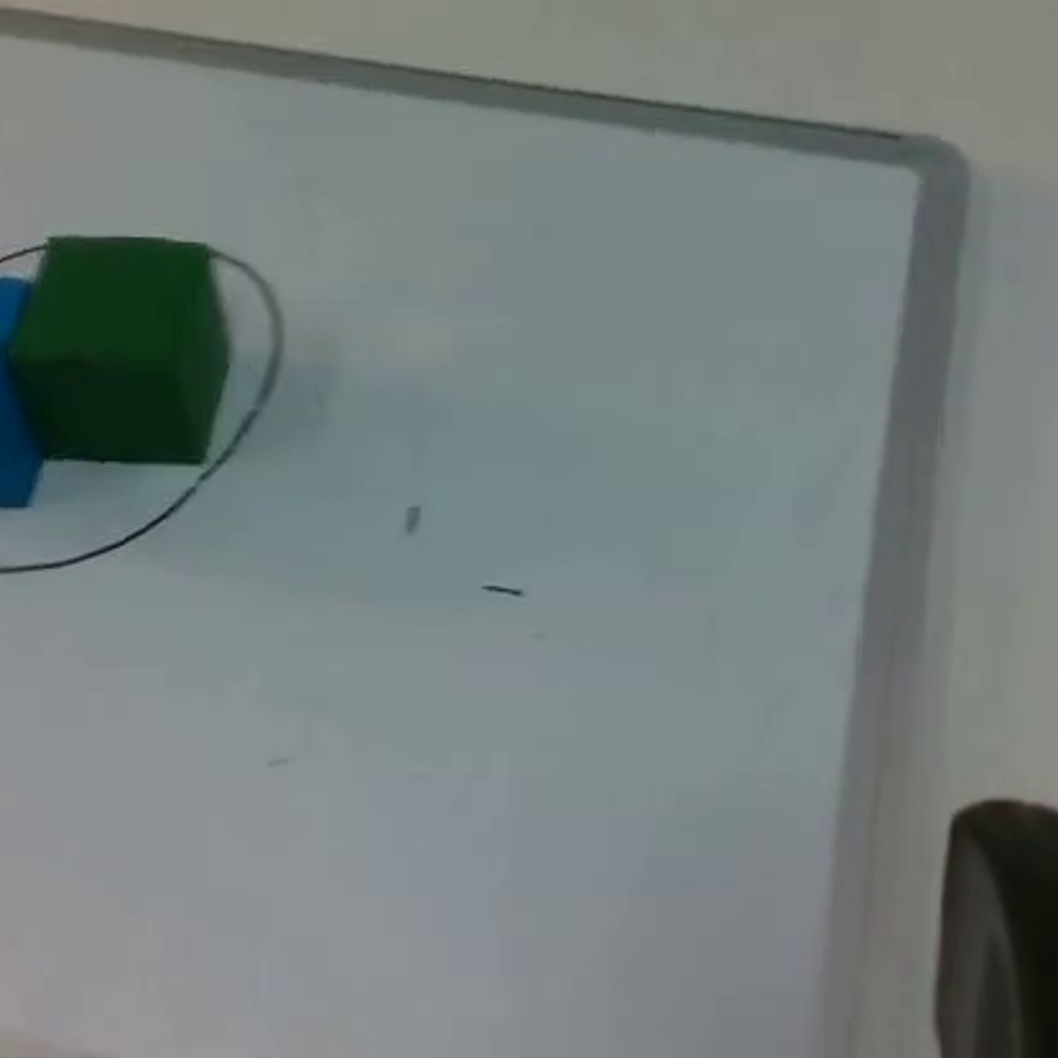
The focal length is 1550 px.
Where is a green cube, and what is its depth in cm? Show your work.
Position in the image: (121, 350)
Edge pixels: (118, 238), (118, 460)
Apparent size = 460 - 238 = 222 px
True size ~ 6.6 cm
Depth = focal length * true size / apparent size = 1550 * 6.6 / 222 = 46.1 cm
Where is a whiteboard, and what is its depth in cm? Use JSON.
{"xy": [246, 783], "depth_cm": 41.2}
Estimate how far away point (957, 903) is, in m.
0.119
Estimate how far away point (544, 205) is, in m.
0.550
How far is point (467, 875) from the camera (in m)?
0.394
